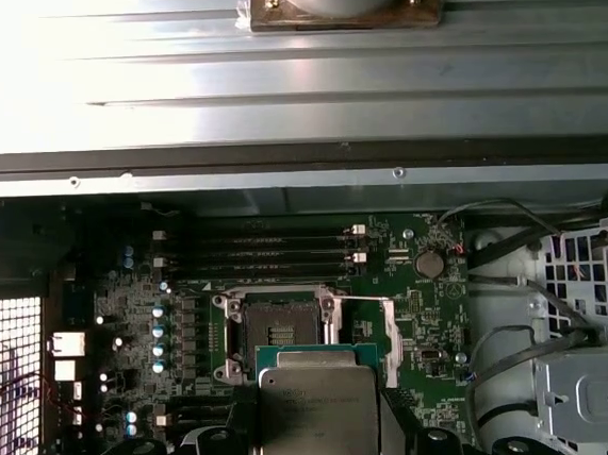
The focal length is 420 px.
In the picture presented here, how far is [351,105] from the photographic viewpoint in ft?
1.161

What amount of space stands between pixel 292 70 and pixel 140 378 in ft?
0.908

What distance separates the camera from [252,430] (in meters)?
0.127

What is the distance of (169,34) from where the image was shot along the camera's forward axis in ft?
1.177

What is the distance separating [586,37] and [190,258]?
1.227 feet

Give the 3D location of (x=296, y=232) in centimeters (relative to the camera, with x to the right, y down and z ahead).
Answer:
(-0.6, 0.4, 32.5)

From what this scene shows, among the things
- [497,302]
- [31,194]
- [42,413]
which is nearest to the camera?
[31,194]

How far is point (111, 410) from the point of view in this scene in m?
0.308

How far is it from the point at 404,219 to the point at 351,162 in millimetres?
160

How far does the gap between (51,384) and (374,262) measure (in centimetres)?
25.0

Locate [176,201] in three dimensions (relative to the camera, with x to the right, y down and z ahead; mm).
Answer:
(-86, -18, 283)

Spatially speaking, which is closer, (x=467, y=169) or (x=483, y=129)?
(x=467, y=169)

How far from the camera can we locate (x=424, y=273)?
318 millimetres

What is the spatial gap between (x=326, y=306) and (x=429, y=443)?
21.4 centimetres

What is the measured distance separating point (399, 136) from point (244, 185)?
209 mm

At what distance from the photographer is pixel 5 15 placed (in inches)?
14.14

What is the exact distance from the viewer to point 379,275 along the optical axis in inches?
12.71

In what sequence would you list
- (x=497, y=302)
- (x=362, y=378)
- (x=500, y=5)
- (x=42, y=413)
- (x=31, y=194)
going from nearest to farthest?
(x=362, y=378), (x=31, y=194), (x=42, y=413), (x=497, y=302), (x=500, y=5)

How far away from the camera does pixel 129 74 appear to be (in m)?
0.355

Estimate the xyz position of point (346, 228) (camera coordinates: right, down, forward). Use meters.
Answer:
(0.033, 0.001, 0.324)

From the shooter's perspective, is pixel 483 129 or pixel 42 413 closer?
pixel 42 413

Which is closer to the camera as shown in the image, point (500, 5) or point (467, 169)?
point (467, 169)

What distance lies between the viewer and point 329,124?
13.85 inches
